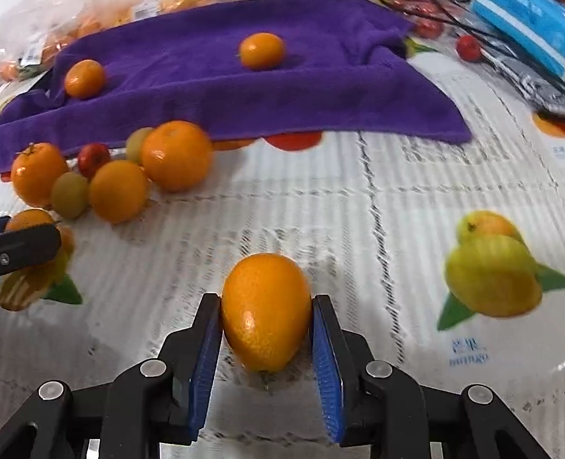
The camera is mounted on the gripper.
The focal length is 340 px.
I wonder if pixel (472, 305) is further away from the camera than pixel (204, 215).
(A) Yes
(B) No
B
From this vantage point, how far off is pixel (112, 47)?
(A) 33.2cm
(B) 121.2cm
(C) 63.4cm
A
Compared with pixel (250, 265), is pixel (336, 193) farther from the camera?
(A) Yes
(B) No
A
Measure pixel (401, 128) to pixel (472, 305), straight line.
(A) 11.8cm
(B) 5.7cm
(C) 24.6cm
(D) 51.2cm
A
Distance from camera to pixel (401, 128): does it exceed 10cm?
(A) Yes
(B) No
A
